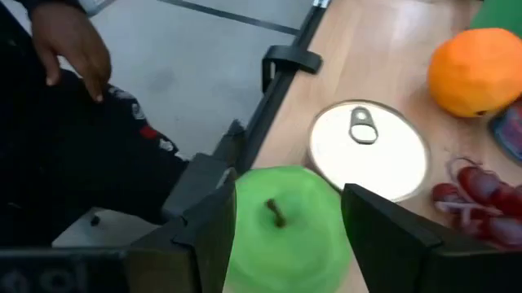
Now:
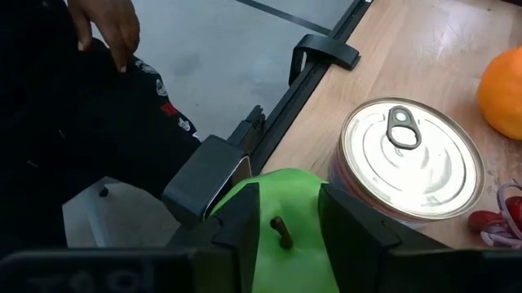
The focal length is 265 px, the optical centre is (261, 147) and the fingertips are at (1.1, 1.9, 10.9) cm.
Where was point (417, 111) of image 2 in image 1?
[374, 109]
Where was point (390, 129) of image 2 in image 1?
[352, 128]
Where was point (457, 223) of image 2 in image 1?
[423, 197]
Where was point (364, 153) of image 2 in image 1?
[330, 151]
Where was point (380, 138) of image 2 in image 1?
[343, 137]
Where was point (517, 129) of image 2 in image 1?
[462, 109]
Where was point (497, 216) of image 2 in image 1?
[451, 186]
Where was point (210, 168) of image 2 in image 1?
[201, 183]
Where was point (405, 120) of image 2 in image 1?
[365, 119]
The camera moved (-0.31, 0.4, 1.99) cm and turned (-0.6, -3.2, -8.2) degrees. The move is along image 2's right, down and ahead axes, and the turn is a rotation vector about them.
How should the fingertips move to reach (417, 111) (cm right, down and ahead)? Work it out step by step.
In image 1: (374, 109)
Lens distortion: small
With the camera's turn undone = (374, 109) rotated by (0.6, 3.2, 8.2) degrees = (397, 123)
Parallax in x = 397 - 417 = -20 px
Pixels from centre = 397 - 261 = 136 px
Depth = (focal length * move right - pixels from centre * move ahead) / parallax = (265 * (-0.31) - 136 * 1.99) / (-20) = (-82.15 - 270.64) / (-20) = -352.79 / (-20) = 17.6 cm
Right of the camera = (x - centre x) * depth / focal length = (417 - 261) * 17.6 / 265 = 10.4 cm
Down from the camera = (y - centre y) * depth / focal length = (111 - 147) * 17.6 / 265 = -2.4 cm
From the fingertips = (right, down, depth) - fingertips = (10.4, -2.4, 17.6) - (1.1, 1.9, 10.9) = (9.3, -4.3, 6.7) cm
Between the fingers? no
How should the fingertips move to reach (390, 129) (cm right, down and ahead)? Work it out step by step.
In image 1: (352, 128)
Lens distortion: small
With the camera's turn undone = (352, 128) rotated by (0.6, 3.2, 8.2) degrees = (371, 139)
Parallax in x = 371 - 390 = -19 px
Pixels from centre = 371 - 261 = 110 px
Depth = (focal length * move right - pixels from centre * move ahead) / parallax = (265 * (-0.31) - 110 * 1.99) / (-19) = (-82.15 - 218.9) / (-19) = -301.05 / (-19) = 15.8 cm
Right of the camera = (x - centre x) * depth / focal length = (390 - 261) * 15.8 / 265 = 7.7 cm
Down from the camera = (y - centre y) * depth / focal length = (129 - 147) * 15.8 / 265 = -1.1 cm
From the fingertips = (right, down, depth) - fingertips = (7.7, -1.1, 15.8) - (1.1, 1.9, 10.9) = (6.6, -3.0, 4.9) cm
Between the fingers? no
